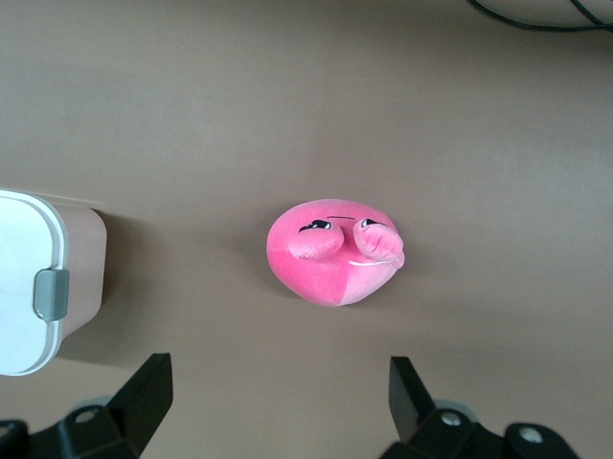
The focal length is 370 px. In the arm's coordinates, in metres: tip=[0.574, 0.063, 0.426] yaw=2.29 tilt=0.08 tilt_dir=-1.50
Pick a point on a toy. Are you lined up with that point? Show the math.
Toy: pixel (332, 249)
Going straight down, the gripper lands at: (312, 264)
Offset right in the picture ≈ 0.025 m
Offset up in the picture ≈ 0.024 m
Picture right, in the arm's axes = (cos(yaw), sin(yaw)) = (cos(2.29), sin(2.29)) = (-0.659, 0.752)
Picture up, in the arm's axes = (-sin(yaw), cos(yaw)) = (-0.752, -0.659)
Move = offset right × picture right + offset up × picture up = 0.025 × (-0.659, 0.752) + 0.024 × (-0.752, -0.659) = (-0.035, 0.003) m
New position = tip + move = (0.574, 0.063) + (-0.035, 0.003) = (0.539, 0.066) m
Distance to move = √((-0.035)² + 0.003²) = 0.035 m
Lined up (within 0.02 m)? 0.035 ≥ 0.02, so no
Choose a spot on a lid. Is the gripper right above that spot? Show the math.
Lid: pixel (33, 229)
Going straight down, the gripper lands at: (312, 264)
Offset right in the picture ≈ -0.338 m
Offset up in the picture ≈ 0.046 m
Picture right, in the arm's axes = (cos(yaw), sin(yaw)) = (cos(2.29), sin(2.29)) = (-0.659, 0.752)
Picture up, in the arm's axes = (-sin(yaw), cos(yaw)) = (-0.752, -0.659)
Move = offset right × picture right + offset up × picture up = -0.338 × (-0.659, 0.752) + 0.046 × (-0.752, -0.659) = (0.188, -0.284) m
New position = tip + move = (0.574, 0.063) + (0.188, -0.284) = (0.762, -0.221) m
Distance to move = √(0.188² + (-0.284)²) = 0.341 m
Lined up (within 0.02 m)? 0.341 ≥ 0.02, so no
